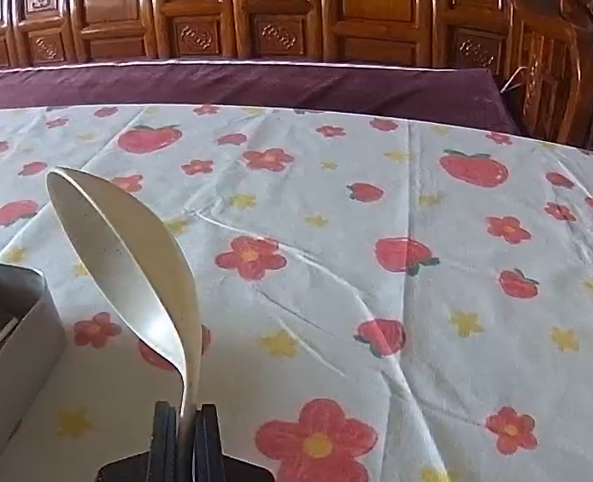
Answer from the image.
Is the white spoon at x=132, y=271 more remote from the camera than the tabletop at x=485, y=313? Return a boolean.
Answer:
False
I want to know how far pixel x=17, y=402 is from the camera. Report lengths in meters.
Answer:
0.279 meters.
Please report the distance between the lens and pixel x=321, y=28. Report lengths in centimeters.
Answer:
121.5 centimeters.
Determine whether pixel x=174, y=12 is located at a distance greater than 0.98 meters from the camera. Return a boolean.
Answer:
True
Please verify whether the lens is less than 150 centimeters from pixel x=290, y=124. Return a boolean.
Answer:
True
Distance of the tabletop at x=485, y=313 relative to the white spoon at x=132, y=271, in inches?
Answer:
12.1 inches.
